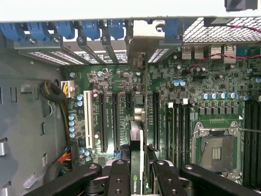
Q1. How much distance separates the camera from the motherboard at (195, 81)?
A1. 24.5 cm

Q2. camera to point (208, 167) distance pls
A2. 25.2 cm

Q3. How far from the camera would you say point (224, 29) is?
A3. 15.9 cm

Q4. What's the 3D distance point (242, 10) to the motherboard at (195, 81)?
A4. 15.7 cm

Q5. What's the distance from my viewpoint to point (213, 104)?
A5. 24.7 cm

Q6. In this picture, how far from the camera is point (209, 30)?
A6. 16.0 cm

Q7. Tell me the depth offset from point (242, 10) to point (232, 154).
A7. 15.8 cm

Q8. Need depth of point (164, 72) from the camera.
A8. 24.5 cm

